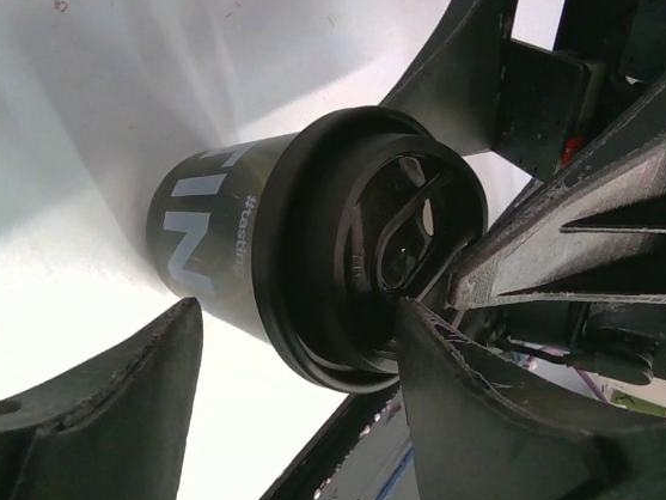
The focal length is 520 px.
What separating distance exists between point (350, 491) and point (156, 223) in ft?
0.773

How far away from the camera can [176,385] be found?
112 mm

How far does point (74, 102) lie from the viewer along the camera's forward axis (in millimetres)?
177

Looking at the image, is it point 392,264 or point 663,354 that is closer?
point 392,264

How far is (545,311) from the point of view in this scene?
1.460 ft

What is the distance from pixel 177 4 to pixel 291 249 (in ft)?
0.422

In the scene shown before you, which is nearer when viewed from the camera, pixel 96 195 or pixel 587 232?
pixel 587 232

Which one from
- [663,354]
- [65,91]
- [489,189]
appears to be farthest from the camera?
[489,189]

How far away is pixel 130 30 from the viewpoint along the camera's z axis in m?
0.190

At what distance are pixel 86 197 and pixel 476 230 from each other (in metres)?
0.139

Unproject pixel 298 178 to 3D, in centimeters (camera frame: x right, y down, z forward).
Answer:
(-1.0, -1.9, 14.1)

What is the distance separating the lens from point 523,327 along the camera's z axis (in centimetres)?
45.9

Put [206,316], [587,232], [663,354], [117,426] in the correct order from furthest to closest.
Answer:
[663,354], [206,316], [587,232], [117,426]

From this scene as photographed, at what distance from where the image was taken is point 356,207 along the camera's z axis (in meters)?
0.140

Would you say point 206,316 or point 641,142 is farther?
point 206,316

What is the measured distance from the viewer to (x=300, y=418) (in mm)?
295

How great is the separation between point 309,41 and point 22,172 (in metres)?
0.157

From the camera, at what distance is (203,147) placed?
0.221 meters

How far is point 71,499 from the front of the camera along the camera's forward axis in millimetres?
63

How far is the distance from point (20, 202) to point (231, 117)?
0.098 metres

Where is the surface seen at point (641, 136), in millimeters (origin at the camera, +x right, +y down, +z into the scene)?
(78, -29, 134)

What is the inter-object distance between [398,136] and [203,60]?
113 millimetres

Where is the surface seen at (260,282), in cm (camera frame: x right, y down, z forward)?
(-2.0, 0.9, 14.1)
